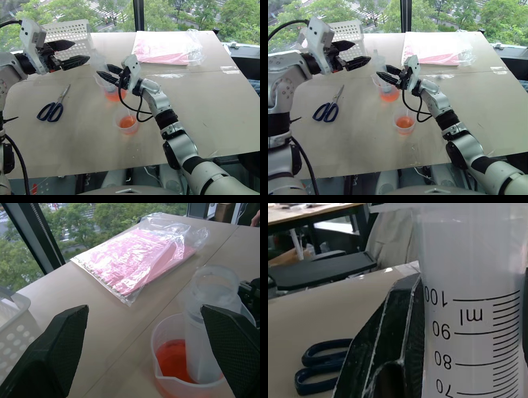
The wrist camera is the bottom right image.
**Is point x=422, y=290 nearer to the point the photo was taken from than point x=390, y=339?**
nope

**In three-dimensional space, how far apart are point x=422, y=290 and the barrel at x=472, y=341 in centimetres? No need to be exact.**
2 cm

**Find the depth of the barrel at x=472, y=341. Report lengths in centimetres. No need to be exact.**
9 cm

